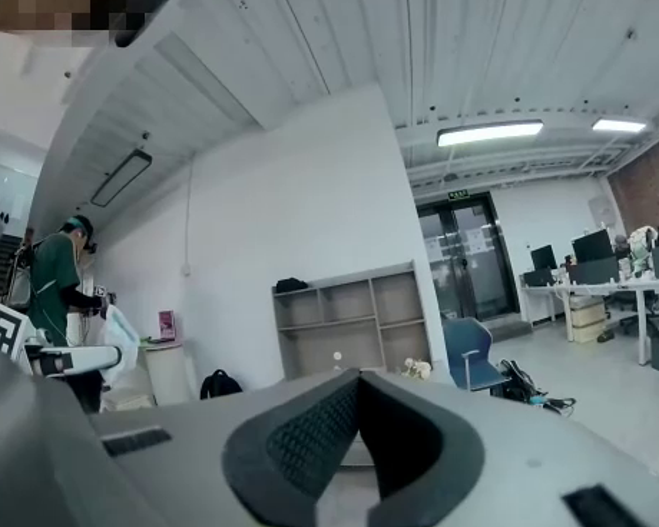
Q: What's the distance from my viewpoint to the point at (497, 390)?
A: The estimated depth of the point at (497, 390) from the camera is 1.27 m.
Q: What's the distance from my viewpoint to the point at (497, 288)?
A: The estimated depth of the point at (497, 288) from the camera is 3.30 m.
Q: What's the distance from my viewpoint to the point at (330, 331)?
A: The estimated depth of the point at (330, 331) from the camera is 1.35 m.
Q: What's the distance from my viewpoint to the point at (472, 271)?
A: The estimated depth of the point at (472, 271) from the camera is 3.50 m.
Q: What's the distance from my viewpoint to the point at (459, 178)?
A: The estimated depth of the point at (459, 178) from the camera is 3.38 m.
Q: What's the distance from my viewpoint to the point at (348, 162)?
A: The estimated depth of the point at (348, 162) from the camera is 1.45 m.
